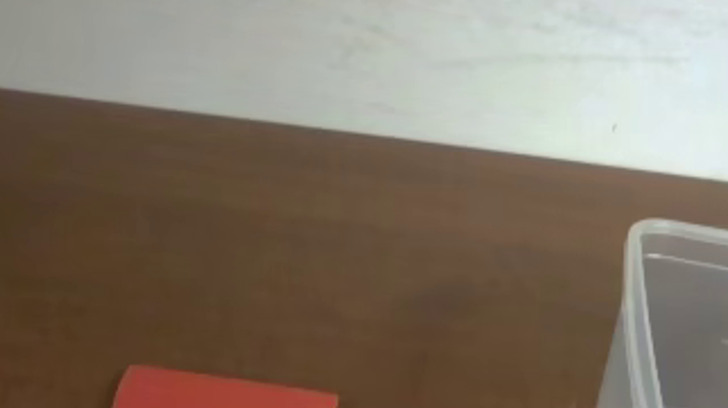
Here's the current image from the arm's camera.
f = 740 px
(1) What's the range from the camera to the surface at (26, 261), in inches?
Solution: It's 16.8 inches away.
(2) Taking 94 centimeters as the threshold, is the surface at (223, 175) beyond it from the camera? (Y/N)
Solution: N
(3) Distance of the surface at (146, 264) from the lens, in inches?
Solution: About 17.1 inches from the camera.
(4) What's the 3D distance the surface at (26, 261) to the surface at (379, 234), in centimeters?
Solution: The distance is about 21.3 centimeters.
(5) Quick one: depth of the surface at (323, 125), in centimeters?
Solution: Estimated at 63.5 centimeters.
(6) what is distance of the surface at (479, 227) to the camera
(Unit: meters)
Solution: The camera is 0.509 meters from the surface at (479, 227).
